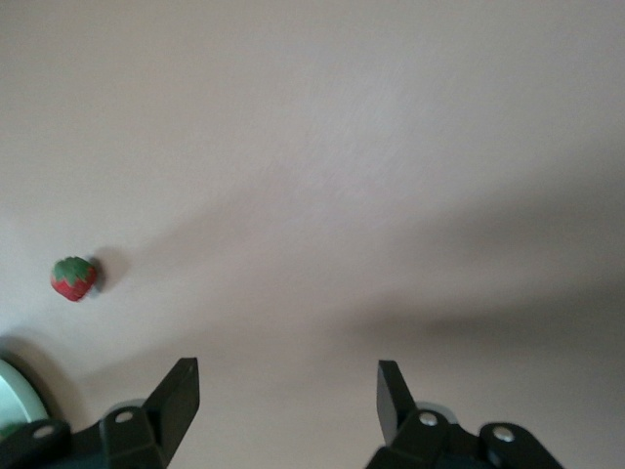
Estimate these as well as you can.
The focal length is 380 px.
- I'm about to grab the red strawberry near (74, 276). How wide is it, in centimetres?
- I'd put it at 3.7 cm.
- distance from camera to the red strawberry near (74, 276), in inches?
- 13.0 in, roughly.
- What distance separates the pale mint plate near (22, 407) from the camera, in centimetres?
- Approximately 38.4 cm.
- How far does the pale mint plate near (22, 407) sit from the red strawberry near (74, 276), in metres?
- approx 0.174 m
